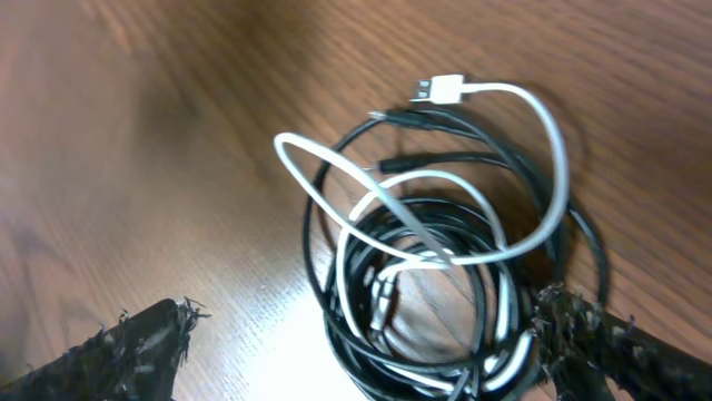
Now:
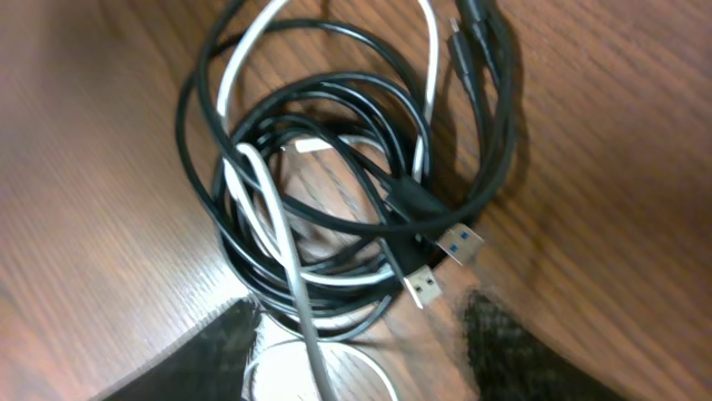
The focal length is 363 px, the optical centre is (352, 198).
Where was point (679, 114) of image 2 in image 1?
[710, 112]
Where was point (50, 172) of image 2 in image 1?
[144, 229]
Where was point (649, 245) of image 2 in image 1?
[704, 239]
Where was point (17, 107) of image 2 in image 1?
[115, 178]
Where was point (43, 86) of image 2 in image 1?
[135, 158]
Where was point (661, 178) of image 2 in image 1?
[704, 174]
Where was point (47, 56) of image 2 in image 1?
[137, 134]
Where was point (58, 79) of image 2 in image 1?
[146, 151]
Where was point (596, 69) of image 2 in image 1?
[620, 83]
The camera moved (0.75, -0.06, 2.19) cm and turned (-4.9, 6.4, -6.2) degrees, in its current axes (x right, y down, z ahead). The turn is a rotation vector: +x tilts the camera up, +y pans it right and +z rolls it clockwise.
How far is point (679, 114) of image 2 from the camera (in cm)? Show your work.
In image 1: (710, 112)
Lens distortion: small
With the camera's turn undone = (710, 112) rotated by (4.9, -6.4, 6.2) degrees = (651, 123)
Shift in x = 651 - 679 = -28 px
Pixels from centre = 651 - 352 = 299 px
Depth = (focal length × move right - pixels from centre × move ahead) / shift = (363 × 0.75 - 299 × 2.19) / (-28) = (272.25 - 654.81) / (-28) = -382.56 / (-28) = 13.7 cm
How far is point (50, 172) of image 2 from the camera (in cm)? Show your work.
In image 1: (144, 229)
Lens distortion: small
With the camera's turn undone = (144, 229) rotated by (4.9, -6.4, 6.2) degrees = (86, 172)
Shift in x = 86 - 50 = 36 px
Pixels from centre = 86 - 352 = -266 px
Depth = (focal length × move right - pixels from centre × move ahead) / shift = (363 × 0.75 - (-266) × 2.19) / 36 = (272.25 - (-582.54)) / 36 = 854.79 / 36 = 23.7 cm
